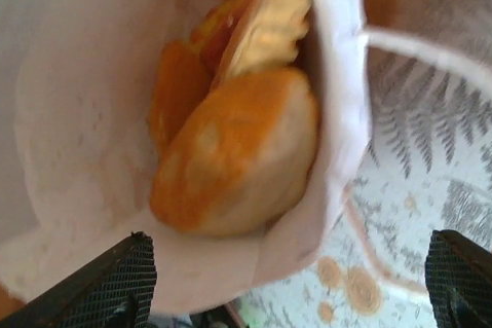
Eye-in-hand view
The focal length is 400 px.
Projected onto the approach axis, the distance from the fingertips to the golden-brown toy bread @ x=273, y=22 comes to 18.8 cm.
